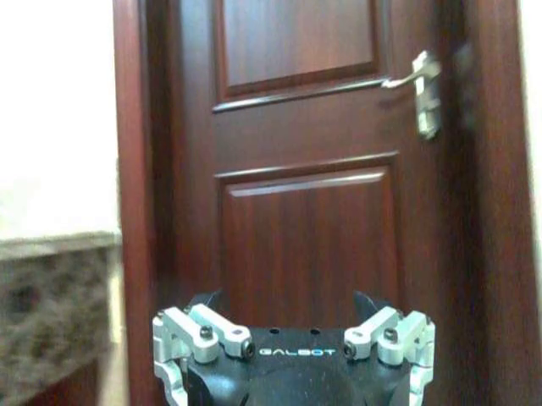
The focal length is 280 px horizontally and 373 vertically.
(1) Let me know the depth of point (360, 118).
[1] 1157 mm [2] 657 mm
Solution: 2
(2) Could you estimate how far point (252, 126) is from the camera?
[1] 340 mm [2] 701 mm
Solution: 2
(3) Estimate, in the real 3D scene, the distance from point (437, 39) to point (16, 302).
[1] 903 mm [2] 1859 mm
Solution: 1
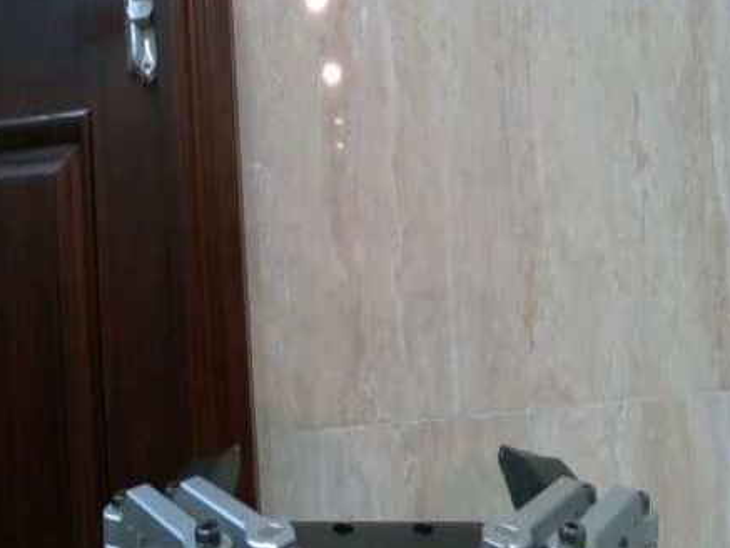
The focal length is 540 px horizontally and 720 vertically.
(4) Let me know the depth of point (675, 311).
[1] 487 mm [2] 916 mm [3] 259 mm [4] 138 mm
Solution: 1
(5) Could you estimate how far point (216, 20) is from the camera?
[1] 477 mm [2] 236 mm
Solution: 1
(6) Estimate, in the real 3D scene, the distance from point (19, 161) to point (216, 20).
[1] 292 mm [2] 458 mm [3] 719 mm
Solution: 1
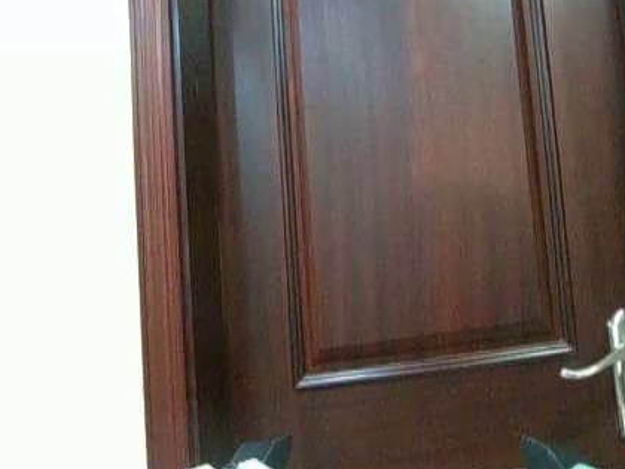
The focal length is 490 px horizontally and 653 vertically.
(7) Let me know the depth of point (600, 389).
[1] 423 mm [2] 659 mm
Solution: 2
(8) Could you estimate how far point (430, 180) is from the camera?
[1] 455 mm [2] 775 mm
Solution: 2
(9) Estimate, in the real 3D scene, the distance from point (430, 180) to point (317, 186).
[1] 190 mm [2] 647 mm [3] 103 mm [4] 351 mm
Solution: 1
